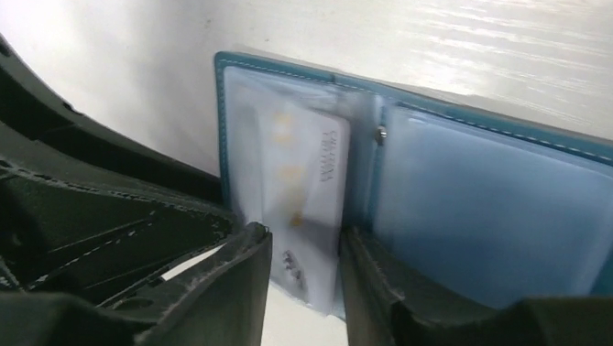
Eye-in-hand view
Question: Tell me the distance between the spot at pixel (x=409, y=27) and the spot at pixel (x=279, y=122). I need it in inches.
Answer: 2.2

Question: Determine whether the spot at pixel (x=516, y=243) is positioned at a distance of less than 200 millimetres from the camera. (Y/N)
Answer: Y.

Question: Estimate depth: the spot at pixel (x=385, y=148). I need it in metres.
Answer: 0.124

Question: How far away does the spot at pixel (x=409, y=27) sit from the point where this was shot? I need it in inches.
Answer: 4.5

